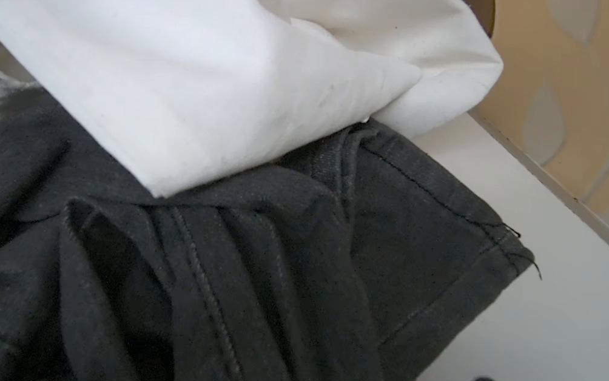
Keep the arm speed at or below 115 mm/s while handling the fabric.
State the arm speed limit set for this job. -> The arm speed limit is 115 mm/s.
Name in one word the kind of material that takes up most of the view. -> Fabric
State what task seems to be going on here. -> The gripper seems to be handling or sorting pieces of cloth on a white surface.
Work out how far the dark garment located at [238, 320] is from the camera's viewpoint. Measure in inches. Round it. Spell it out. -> Four inches
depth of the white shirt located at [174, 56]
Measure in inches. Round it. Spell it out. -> Five inches
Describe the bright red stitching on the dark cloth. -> The stitching along the edge of the dark cloth is not red; it is dark, like the cloth.
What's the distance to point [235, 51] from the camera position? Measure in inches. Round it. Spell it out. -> Five inches
